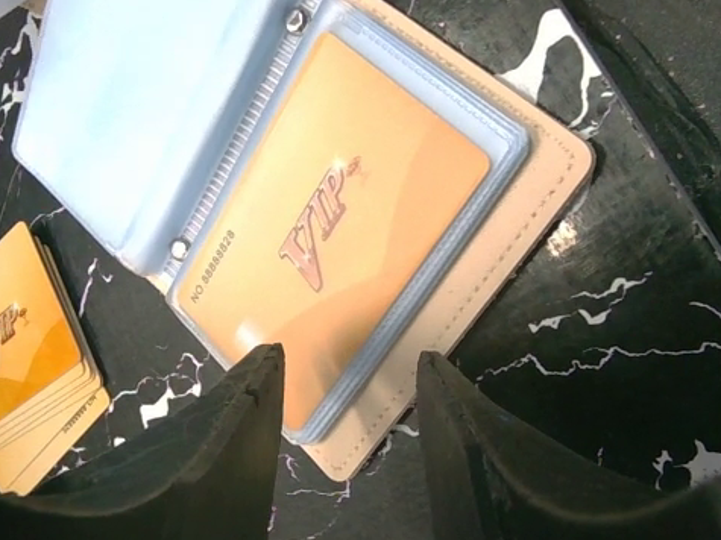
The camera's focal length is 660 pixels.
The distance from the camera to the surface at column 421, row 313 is 15.0 cm.
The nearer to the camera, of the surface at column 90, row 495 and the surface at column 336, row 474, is the surface at column 90, row 495.
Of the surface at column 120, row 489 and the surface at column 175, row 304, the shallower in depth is the surface at column 120, row 489.
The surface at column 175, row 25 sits 16.9 cm from the camera.
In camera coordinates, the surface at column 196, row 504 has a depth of 7.2 cm.
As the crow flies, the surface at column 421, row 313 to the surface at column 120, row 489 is 9.0 cm.
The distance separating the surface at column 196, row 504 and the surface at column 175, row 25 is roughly 13.5 cm.
